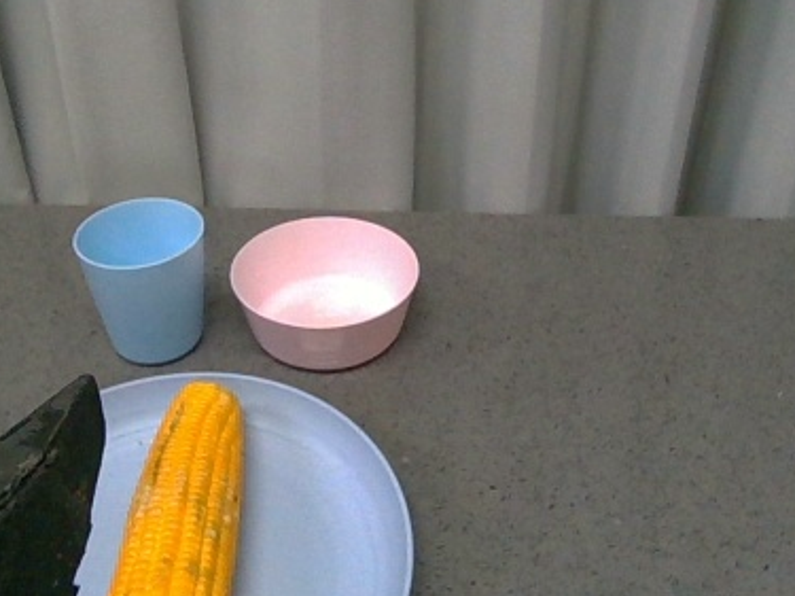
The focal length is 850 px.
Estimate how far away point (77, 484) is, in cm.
8.9
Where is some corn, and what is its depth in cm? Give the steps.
Position in the image: (181, 537)
Edge pixels: (125, 528), (238, 547)
Size in the image = sqrt((238 - 125)^2 + (547 - 528)^2) = 115 px
Physical size: about 5.0 cm
Distance = focal length * physical size / size in the image = 850 * 5.0 / 115 = 37.0 cm
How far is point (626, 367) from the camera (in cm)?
52.0
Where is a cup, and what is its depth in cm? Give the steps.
Position in the image: (143, 278)
Edge pixels: (138, 198), (138, 363)
Size in the image = 363 - 198 = 165 px
Physical size: about 10.3 cm
Distance = focal length * physical size / size in the image = 850 * 10.3 / 165 = 53.1 cm
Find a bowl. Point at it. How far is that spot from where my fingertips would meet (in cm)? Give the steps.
Where the fingertips would meet: pixel (431, 397), depth: about 10.0 cm
Bowl: pixel (325, 289), depth: about 58.4 cm
Forward = object depth - fingertip depth = 58.4 - 10.0 = 48.4 cm
Right of the fingertips: about -3.6 cm
Down from the fingertips: about 3.4 cm
Straight-line distance = sqrt(forward^2 + right^2 + down^2) = sqrt(48.4^2 + (-3.6)^2 + 3.4^2) = 48.7 cm
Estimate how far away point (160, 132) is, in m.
0.658
